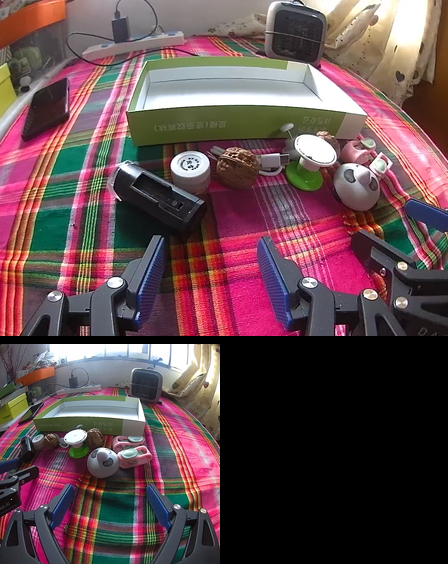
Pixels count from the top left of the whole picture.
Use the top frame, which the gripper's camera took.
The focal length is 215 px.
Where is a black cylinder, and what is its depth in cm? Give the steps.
Pixel: (159, 196)
Endpoints: (147, 213), (165, 180)
Size in the image = √((165 − 147)² + (213 − 180)²) = 38 px
Real size ≈ 2.3 cm
Distance from the camera = focal length × real size ÷ size in the image = 215 × 2.3 ÷ 38 = 13.0 cm
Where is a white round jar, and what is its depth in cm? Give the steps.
Pixel: (190, 171)
Endpoints: (171, 174), (210, 171)
Size in the image = √((210 − 171)² + (174 − 171)²) = 39 px
Real size ≈ 2.6 cm
Distance from the camera = focal length × real size ÷ size in the image = 215 × 2.6 ÷ 39 = 14.3 cm
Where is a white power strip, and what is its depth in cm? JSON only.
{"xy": [135, 45], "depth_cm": 39.9}
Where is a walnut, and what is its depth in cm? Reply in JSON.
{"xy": [236, 172], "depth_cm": 14.1}
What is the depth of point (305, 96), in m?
0.259
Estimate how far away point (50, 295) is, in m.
0.059
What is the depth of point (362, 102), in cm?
28.5
